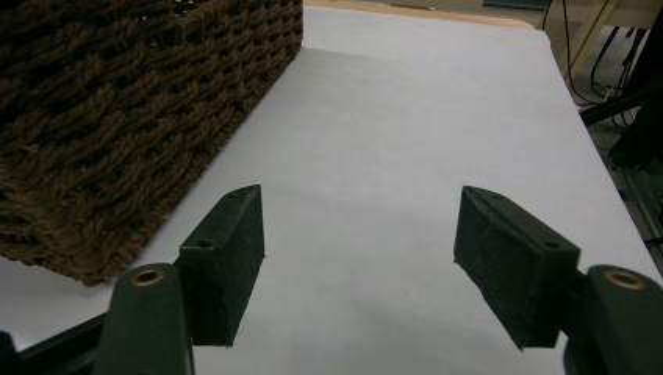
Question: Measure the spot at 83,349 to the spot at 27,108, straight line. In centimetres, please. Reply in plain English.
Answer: The spot at 83,349 and the spot at 27,108 are 8.3 cm apart.

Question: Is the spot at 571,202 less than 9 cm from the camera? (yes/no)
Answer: no

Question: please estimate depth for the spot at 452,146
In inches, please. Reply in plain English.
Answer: The z-distance from the camera to the spot at 452,146 is 8.6 in.

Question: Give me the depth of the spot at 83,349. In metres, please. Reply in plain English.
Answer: The camera sees the spot at 83,349 at a depth of 0.060 m.

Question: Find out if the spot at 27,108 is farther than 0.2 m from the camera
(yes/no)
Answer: no

